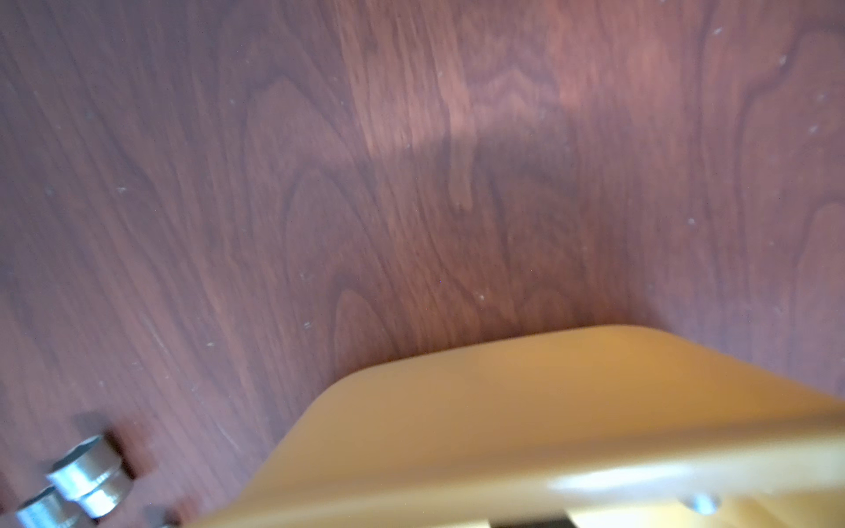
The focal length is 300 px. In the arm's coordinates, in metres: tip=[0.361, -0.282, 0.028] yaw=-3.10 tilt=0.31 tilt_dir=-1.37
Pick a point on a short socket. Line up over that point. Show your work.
Short socket: pixel (89, 477)
Spot straight below the gripper: (419, 408)
Gap right in the picture ≈ -0.121 m
Gap up in the picture ≈ -0.023 m
Picture right, in the arm's axes = (cos(yaw), sin(yaw)) = (cos(-3.10), sin(-3.10)) = (-0.999, -0.042)
Picture up, in the arm's axes = (-sin(yaw), cos(yaw)) = (0.042, -0.999)
Move = gap right * picture right + gap up * picture up = -0.121 * (-0.999, -0.042) + (-0.023) * (0.042, -0.999) = (0.120, 0.028) m
Goal = tip + move = (0.361, -0.282) + (0.120, 0.028) = (0.481, -0.254) m
Length of the move = sqrt(0.120^2 + 0.028^2) = 0.123 m
Lined up before moving (within 0.02 m)? 0.123 >= 0.02, so no
